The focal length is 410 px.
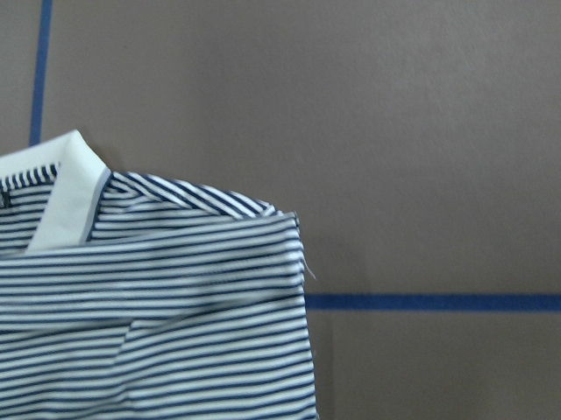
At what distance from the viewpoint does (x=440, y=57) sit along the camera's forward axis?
0.812 ft

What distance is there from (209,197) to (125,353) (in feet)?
0.361

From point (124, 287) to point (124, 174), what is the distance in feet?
0.247

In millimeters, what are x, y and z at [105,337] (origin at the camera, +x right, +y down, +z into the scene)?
(-111, 82, 256)

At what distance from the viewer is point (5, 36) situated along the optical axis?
325mm

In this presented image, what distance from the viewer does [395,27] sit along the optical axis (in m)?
0.257

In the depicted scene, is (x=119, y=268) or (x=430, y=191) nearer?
(x=430, y=191)

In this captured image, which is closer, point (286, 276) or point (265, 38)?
point (286, 276)

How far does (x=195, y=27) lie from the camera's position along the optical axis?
0.288 meters

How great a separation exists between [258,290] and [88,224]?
5.03 inches

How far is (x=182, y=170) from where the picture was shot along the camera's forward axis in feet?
0.894

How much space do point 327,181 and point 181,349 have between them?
0.136m

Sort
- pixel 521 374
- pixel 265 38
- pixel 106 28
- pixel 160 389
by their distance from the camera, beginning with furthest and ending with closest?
pixel 106 28
pixel 265 38
pixel 160 389
pixel 521 374

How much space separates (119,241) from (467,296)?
0.700 feet

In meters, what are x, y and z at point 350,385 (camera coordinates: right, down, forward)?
(0.039, 0.101, 0.230)

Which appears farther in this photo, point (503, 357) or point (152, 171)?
point (152, 171)

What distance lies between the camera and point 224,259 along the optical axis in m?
0.243

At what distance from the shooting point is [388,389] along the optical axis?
0.225 meters

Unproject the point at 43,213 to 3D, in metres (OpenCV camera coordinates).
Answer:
(-0.167, 0.003, 0.284)

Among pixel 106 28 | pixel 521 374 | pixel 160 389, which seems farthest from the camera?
pixel 106 28

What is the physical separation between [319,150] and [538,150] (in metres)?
0.124

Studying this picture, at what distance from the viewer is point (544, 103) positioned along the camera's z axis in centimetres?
23.0

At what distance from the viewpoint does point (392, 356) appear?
228 mm
